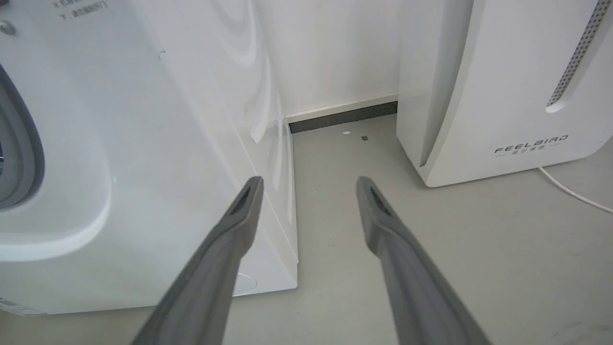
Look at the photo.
Does the white FEELBAIRD appliance located at (503,86) lie beyond 210 millimeters of the camera? Format: JSON
Answer: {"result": true}
Tell me how far into the scene the washing machine located at (119,143) sits, measured from the camera. Answer in mm. Format: JSON
Answer: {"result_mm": 182}
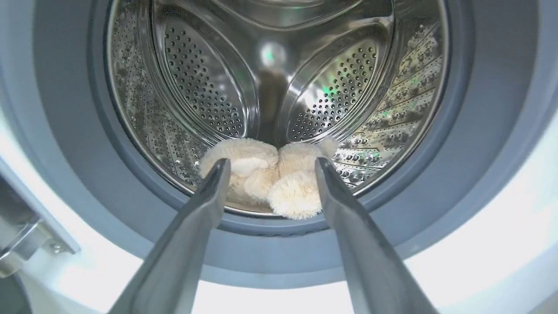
Does point (484,27) lie beyond 71 millimeters of the camera? Format: JSON
Answer: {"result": true}
Tell me how far into the scene point (293,218) sits, measured from the camera. Answer in mm. Format: JSON
Answer: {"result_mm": 281}
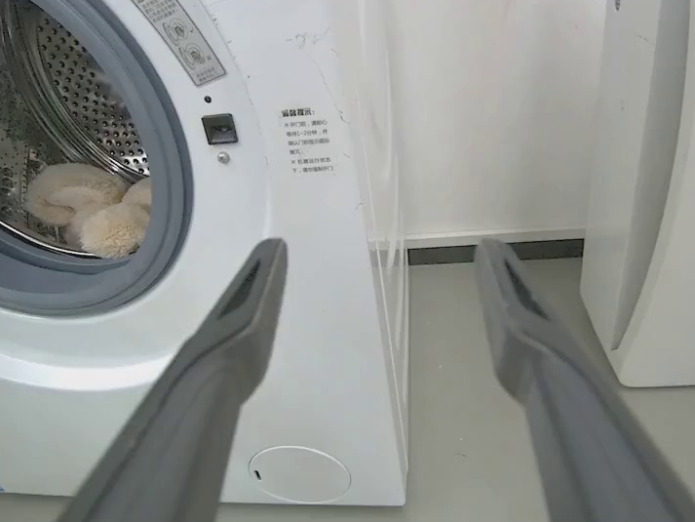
Does point (629,32) lie beyond 1000 millimeters of the camera? Format: JSON
Answer: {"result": false}
Tell me how far into the scene point (153,34) sits, measured from the camera. Answer in mm. Format: JSON
Answer: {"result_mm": 320}
